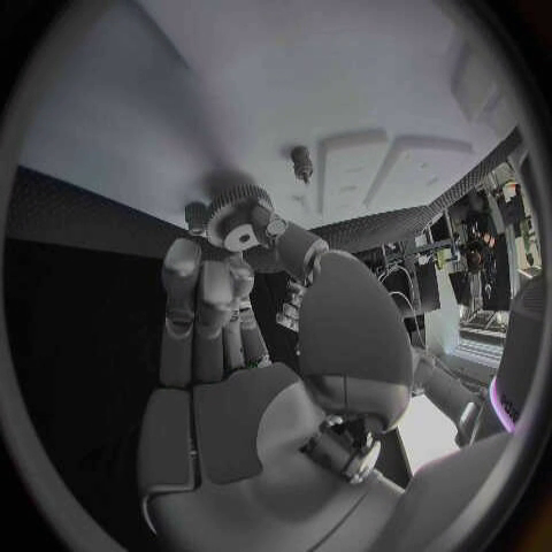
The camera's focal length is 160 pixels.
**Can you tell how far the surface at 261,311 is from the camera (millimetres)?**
About 1186 mm.

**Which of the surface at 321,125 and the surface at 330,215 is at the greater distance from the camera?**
The surface at 330,215.

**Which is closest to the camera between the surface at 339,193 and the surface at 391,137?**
The surface at 391,137.

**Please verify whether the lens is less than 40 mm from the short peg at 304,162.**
No.

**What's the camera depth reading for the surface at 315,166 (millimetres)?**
About 113 mm.

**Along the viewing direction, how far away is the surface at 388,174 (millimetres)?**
About 113 mm.

